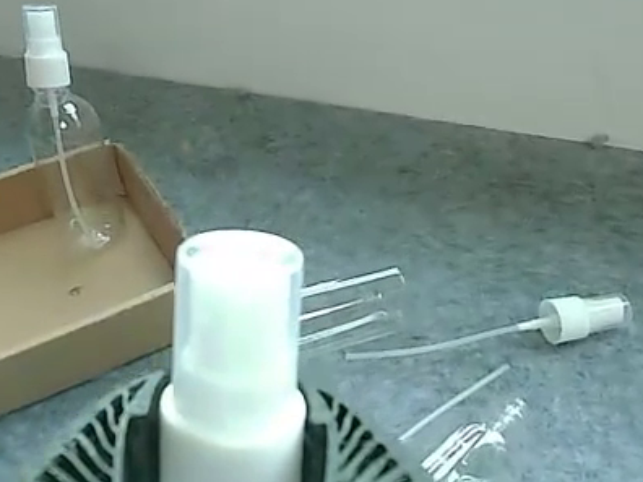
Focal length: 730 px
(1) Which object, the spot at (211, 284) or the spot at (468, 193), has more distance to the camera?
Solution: spot at (468, 193)
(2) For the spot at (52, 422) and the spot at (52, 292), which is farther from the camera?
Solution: spot at (52, 292)
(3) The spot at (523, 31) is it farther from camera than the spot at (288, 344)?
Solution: yes
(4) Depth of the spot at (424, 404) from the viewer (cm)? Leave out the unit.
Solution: 36.0
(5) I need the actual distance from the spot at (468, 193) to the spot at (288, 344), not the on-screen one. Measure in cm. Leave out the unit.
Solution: 38.3
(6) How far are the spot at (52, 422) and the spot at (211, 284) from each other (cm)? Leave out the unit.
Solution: 28.8
